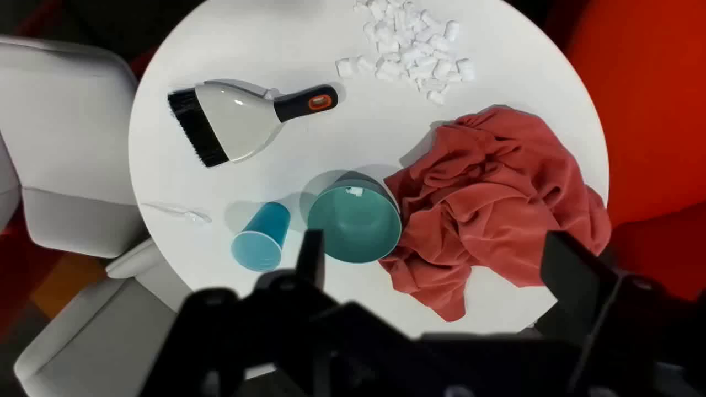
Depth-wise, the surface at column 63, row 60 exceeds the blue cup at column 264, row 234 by 21 centimeters.
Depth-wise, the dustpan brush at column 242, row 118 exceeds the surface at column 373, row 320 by 58 centimeters.
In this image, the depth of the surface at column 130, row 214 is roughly 122 centimeters.
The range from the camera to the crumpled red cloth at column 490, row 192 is 63 centimeters.
